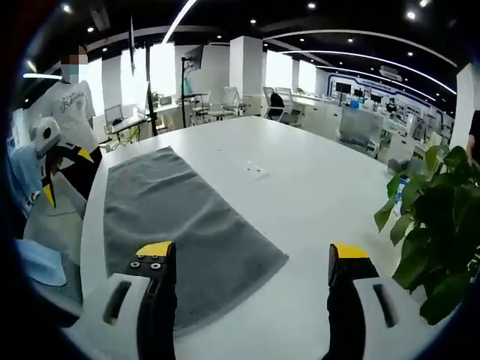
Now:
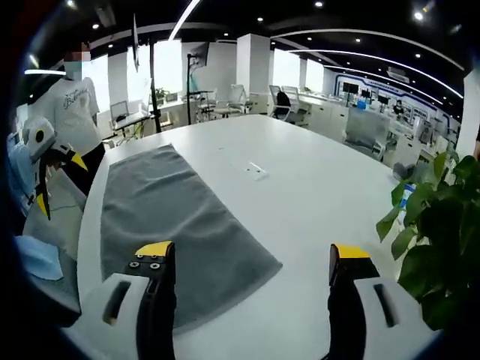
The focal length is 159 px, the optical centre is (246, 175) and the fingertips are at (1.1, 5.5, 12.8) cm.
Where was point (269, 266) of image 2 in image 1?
[275, 260]
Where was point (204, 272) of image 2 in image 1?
[211, 269]
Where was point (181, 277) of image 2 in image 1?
[184, 277]
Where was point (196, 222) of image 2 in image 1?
[202, 220]
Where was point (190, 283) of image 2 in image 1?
[197, 280]
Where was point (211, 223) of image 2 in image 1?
[215, 221]
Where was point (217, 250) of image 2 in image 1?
[221, 248]
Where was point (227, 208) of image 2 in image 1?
[231, 206]
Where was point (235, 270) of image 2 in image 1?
[242, 265]
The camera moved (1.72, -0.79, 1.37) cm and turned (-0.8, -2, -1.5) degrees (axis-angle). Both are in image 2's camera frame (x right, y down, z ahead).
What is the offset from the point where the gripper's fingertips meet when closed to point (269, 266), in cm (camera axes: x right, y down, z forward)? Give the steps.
Same point in image 1: (275, 260)
Lens distortion: too large to triangulate
Depth ≈ 24.3 cm
Right of the camera ≈ 4.1 cm
Down from the camera ≈ 16.0 cm
From the fingertips = (right, down, depth) - fingertips = (4.1, 16.0, 24.3) - (1.1, 5.5, 12.8) = (3.0, 10.5, 11.5) cm
Between the fingers? no
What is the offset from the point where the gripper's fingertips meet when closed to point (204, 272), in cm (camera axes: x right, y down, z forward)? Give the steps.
Same point in image 1: (211, 269)
Lens distortion: too large to triangulate
Depth ≈ 23.0 cm
Right of the camera ≈ -7.2 cm
Down from the camera ≈ 16.8 cm
From the fingertips = (right, down, depth) - fingertips = (-7.2, 16.8, 23.0) - (1.1, 5.5, 12.8) = (-8.3, 11.3, 10.2) cm
Between the fingers? no
